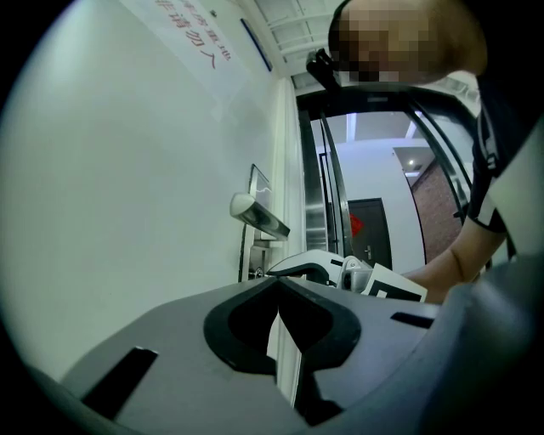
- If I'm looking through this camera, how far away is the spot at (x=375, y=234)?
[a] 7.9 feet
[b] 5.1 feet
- a
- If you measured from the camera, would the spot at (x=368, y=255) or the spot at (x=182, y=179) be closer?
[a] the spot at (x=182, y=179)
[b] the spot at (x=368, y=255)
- a
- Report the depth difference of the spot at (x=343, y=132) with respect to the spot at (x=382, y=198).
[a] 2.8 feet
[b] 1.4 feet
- b
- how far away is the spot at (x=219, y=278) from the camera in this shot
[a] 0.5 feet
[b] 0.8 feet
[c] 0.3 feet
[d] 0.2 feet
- a
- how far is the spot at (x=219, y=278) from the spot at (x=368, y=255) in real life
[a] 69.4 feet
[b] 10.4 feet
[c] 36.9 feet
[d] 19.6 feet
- b
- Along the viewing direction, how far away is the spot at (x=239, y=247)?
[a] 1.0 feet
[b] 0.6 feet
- b
